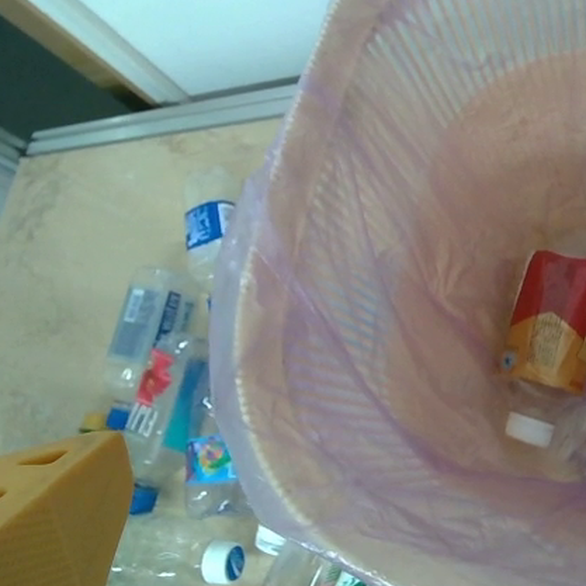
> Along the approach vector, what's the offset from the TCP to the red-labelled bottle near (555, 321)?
About 9.5 inches, forward only.
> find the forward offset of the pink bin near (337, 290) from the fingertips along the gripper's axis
Approx. 4.3 inches.
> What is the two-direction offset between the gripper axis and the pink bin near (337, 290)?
You'd move 0.4 inches left and 1.2 inches down.
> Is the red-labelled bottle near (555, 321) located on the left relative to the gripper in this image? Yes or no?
no
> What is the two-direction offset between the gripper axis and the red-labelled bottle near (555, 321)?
You'd move 4.9 inches right and 5.1 inches down.
